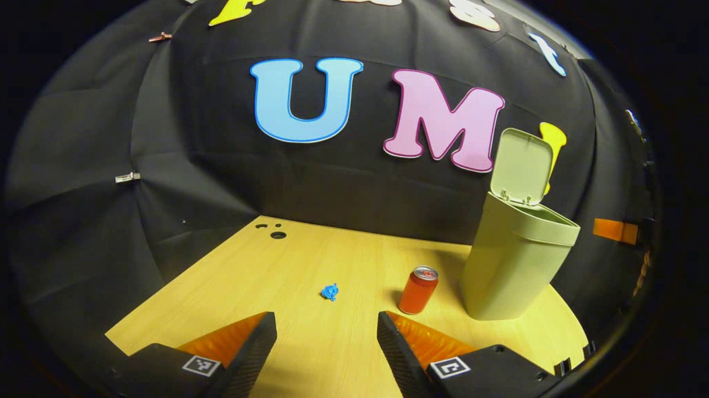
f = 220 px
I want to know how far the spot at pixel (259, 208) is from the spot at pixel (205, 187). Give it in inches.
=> 9.1 in
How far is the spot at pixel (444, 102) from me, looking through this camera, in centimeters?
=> 55.3 cm
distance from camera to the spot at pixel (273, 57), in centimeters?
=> 51.1 cm
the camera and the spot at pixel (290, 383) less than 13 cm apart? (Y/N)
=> N
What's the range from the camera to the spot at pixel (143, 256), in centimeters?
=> 47.7 cm
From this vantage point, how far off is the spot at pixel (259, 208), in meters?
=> 0.761 m
